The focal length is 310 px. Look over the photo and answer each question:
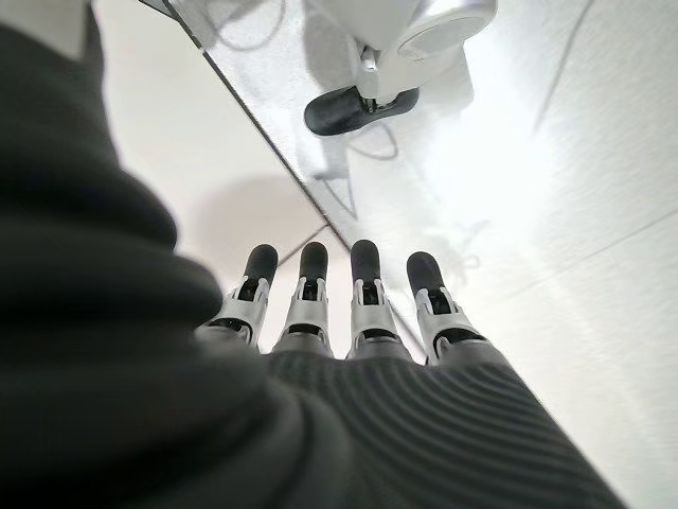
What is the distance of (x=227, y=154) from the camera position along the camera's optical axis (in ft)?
1.31

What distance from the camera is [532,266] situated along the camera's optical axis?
52.0cm

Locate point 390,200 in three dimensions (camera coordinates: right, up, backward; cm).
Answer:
(13.8, 9.6, -55.6)

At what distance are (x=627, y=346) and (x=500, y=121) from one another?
411mm

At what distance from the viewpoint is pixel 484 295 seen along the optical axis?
0.55 metres

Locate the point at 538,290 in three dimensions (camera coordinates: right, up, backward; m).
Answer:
(0.376, -0.057, -0.525)

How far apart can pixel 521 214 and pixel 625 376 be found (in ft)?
1.02

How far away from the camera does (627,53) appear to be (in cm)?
42.0

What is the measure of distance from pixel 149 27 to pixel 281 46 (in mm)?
206

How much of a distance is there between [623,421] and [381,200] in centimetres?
53.9

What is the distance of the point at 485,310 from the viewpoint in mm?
555

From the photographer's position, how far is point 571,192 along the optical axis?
19.00 inches

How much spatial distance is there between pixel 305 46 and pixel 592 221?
0.53m

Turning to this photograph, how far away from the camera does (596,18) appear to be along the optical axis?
0.42m

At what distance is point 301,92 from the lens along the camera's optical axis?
55.3cm

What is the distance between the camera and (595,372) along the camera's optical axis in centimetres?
51.6

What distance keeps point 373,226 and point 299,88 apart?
0.894ft

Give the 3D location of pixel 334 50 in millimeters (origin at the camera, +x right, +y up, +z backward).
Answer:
(37, 337, -524)
